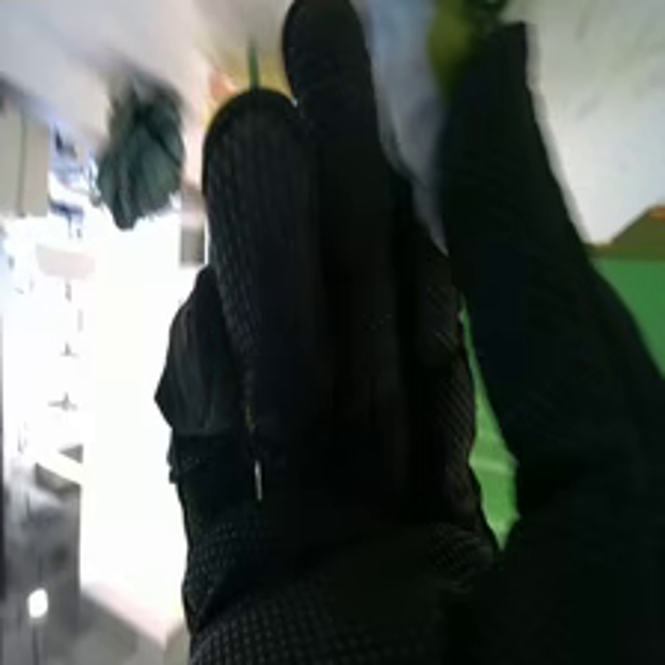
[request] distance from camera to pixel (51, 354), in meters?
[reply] 3.48 meters, roughly.
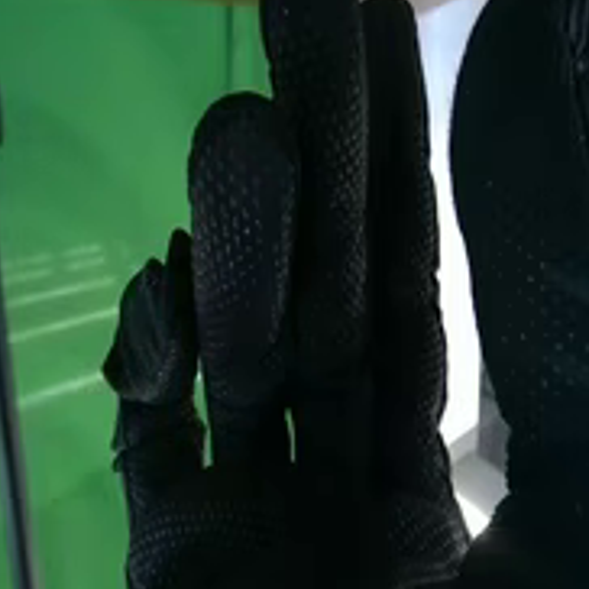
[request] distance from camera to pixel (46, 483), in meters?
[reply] 1.03 meters, roughly.
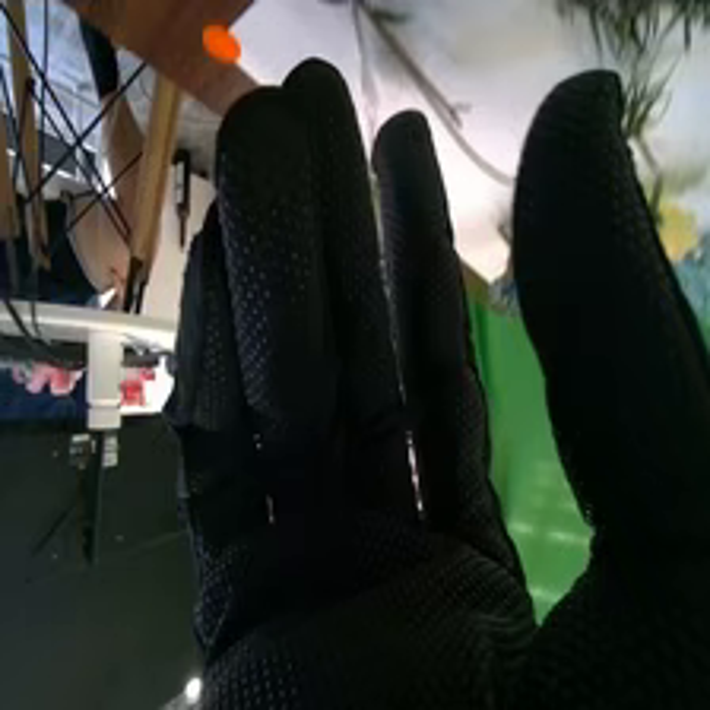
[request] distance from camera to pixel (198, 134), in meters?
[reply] 1.86 meters, roughly.
